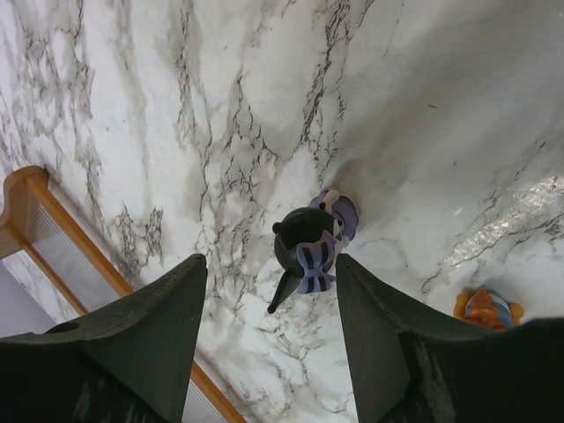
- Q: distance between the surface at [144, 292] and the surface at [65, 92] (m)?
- approximately 0.285 meters
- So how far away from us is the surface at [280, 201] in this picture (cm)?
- approximately 22.3 centimeters
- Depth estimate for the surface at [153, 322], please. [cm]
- approximately 8.7 centimeters
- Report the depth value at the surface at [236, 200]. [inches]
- approximately 9.7 inches
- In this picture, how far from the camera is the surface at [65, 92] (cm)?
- approximately 30.1 centimeters
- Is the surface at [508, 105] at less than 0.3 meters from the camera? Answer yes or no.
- yes
